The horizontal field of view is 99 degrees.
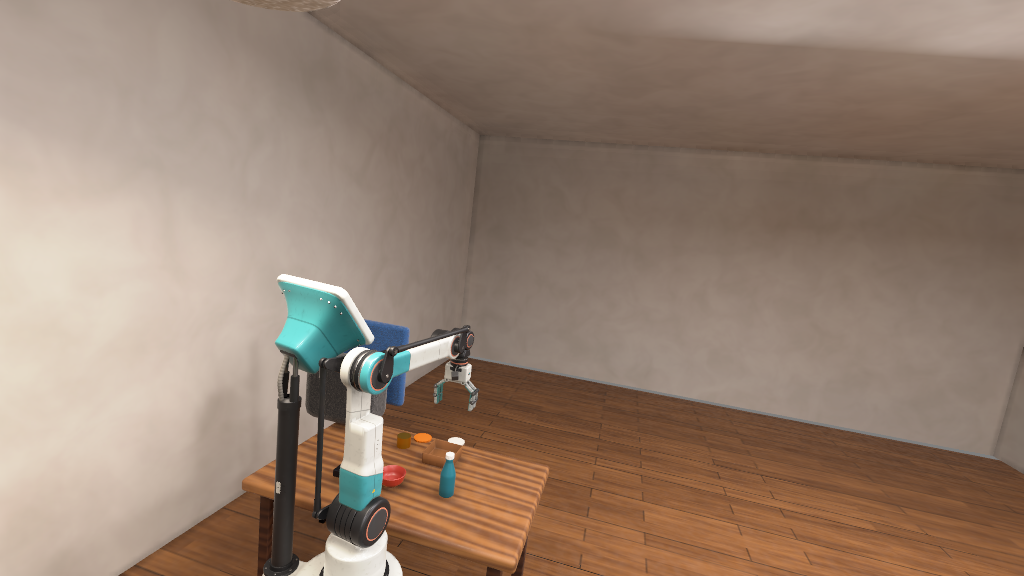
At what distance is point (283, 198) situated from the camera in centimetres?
274.0

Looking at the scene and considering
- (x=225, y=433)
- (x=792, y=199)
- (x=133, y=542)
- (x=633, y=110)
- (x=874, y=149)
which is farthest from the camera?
(x=792, y=199)

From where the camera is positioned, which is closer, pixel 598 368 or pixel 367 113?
pixel 367 113

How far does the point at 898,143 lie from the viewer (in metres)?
4.046

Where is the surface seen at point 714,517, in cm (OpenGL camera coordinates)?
(141.8, -160.7, -308.5)

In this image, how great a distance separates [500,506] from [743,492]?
2.660 meters

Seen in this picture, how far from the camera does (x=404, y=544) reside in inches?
98.36

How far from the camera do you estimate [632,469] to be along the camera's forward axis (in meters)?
3.607

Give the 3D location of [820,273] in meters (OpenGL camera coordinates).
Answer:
(3.494, 0.164, -4.989)

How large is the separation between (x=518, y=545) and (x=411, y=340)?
3445 millimetres

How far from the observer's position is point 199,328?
2315mm

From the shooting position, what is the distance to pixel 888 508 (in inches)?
136.25

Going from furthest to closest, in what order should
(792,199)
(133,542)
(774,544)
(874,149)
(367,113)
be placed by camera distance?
(792,199) > (874,149) > (367,113) > (774,544) > (133,542)

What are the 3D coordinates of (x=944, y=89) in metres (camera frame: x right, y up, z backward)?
(2.719, 1.248, -2.769)

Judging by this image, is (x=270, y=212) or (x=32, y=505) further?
(x=270, y=212)

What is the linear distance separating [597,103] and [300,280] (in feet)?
11.206

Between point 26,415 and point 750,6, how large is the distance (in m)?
3.515

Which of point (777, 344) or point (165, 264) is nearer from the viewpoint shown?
point (165, 264)

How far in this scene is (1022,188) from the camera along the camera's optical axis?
445.6cm

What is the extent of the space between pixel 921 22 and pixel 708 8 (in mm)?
970

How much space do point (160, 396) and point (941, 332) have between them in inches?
270.47

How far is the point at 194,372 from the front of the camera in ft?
7.624

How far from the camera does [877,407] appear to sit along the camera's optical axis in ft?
16.340
